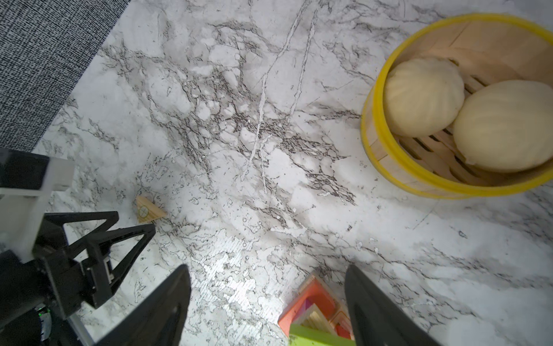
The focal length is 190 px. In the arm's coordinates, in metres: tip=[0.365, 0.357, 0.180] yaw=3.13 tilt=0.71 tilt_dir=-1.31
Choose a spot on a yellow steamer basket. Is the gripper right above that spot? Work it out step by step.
Yellow steamer basket: at (498, 47)
Spot straight below the gripper: (294, 234)
Gap right in the picture ~ 0.218 m
Gap up in the picture ~ 0.181 m
Picture right, in the arm's axes = (cos(yaw), sin(yaw)) = (cos(3.13), sin(3.13)) = (-1.000, 0.012)
Picture up, in the arm's axes = (-sin(yaw), cos(yaw)) = (-0.012, -1.000)
Move = gap right * picture right + gap up * picture up = 0.218 * (-1.000, 0.012) + 0.181 * (-0.012, -1.000) = (-0.220, -0.178) m
Goal = tip + move = (0.365, 0.357) + (-0.220, -0.178) = (0.145, 0.179) m
Length of the move = sqrt((-0.220)**2 + (-0.178)**2) = 0.283 m
Lined up (within 0.02 m)? 0.283 >= 0.02, so no
